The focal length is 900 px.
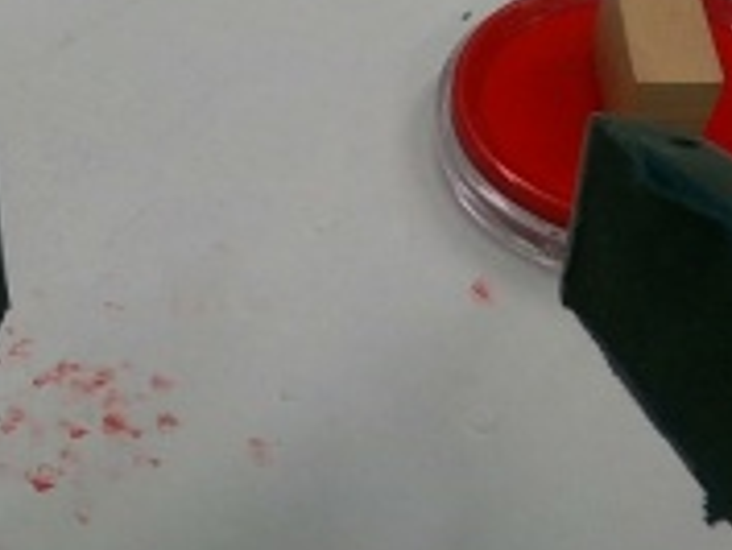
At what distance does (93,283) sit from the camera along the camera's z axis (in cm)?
18.8

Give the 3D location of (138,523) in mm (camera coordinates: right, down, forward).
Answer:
(-40, 44, 157)

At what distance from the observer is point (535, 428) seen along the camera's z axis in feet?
0.556

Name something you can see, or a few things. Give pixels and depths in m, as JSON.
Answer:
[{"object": "dish", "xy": [519, 93], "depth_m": 0.201}]

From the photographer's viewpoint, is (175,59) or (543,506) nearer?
(543,506)

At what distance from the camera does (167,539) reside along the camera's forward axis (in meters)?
0.156

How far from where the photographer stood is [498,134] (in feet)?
0.632

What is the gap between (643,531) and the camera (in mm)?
158

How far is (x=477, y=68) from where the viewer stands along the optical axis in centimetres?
20.4

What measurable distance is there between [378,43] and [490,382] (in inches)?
3.95

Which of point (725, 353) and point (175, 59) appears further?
point (175, 59)

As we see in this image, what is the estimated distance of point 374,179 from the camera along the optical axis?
0.672 feet

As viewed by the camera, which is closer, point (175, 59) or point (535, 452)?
point (535, 452)

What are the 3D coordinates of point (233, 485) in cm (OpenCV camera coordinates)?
(-2.4, 3.8, 16.2)

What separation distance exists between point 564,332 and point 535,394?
0.050 ft

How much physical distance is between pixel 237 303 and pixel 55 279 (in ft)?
0.134

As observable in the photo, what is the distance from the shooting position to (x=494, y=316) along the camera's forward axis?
183mm

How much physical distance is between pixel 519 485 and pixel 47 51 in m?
0.164
